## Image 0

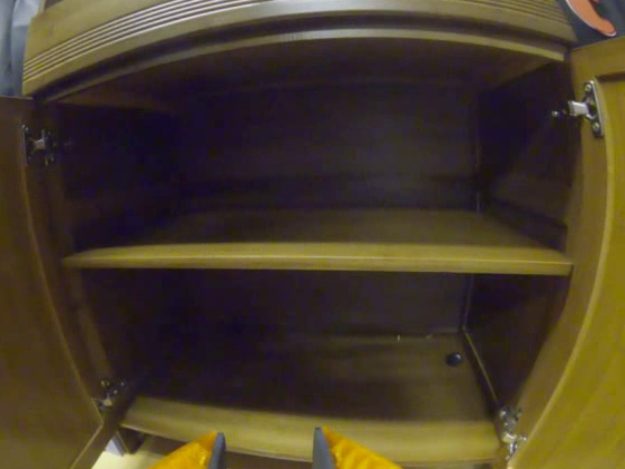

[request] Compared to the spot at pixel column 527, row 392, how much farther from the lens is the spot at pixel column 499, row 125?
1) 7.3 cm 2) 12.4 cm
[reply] 2) 12.4 cm
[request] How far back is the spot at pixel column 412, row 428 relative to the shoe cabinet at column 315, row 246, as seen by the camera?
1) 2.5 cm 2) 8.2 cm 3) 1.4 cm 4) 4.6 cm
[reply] 2) 8.2 cm
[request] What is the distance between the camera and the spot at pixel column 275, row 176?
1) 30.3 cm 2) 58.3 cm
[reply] 2) 58.3 cm
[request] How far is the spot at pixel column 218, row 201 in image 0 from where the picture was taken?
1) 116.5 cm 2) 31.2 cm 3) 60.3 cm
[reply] 3) 60.3 cm
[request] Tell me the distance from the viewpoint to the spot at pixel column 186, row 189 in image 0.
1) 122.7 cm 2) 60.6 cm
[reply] 2) 60.6 cm
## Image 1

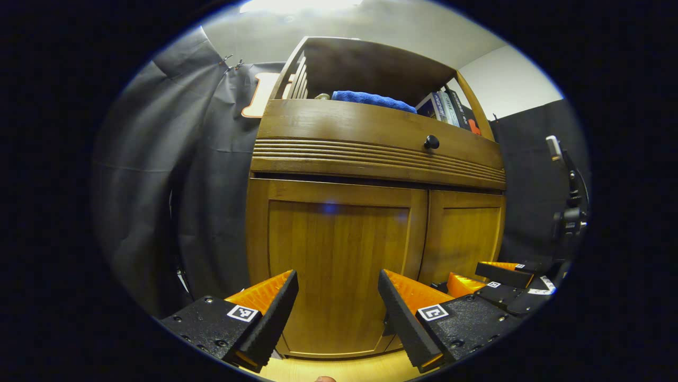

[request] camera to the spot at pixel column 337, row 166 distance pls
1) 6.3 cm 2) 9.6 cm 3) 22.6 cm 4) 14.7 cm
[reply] 3) 22.6 cm
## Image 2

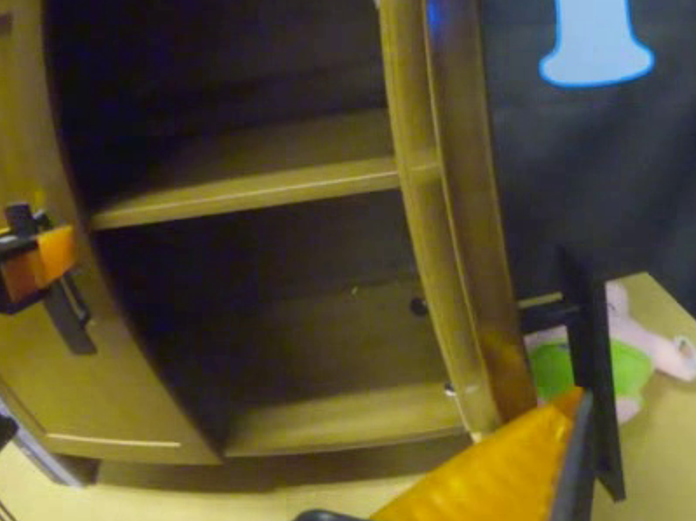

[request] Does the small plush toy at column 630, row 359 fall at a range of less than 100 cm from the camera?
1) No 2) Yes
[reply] 2) Yes
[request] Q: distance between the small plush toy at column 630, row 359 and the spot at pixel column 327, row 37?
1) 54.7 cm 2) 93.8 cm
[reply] 1) 54.7 cm
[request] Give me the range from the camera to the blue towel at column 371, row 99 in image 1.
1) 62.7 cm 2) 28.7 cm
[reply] 2) 28.7 cm
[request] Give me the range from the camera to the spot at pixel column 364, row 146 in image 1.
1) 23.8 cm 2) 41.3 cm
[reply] 1) 23.8 cm
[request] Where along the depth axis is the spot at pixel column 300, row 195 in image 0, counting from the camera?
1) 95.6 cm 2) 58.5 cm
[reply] 2) 58.5 cm
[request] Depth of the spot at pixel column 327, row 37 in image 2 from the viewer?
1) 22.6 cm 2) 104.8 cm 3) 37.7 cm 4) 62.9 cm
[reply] 4) 62.9 cm
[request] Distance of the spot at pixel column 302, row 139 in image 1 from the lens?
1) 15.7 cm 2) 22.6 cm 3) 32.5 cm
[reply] 2) 22.6 cm
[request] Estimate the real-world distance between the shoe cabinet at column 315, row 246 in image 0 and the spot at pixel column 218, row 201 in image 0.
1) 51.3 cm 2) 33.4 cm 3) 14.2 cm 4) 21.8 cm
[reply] 2) 33.4 cm
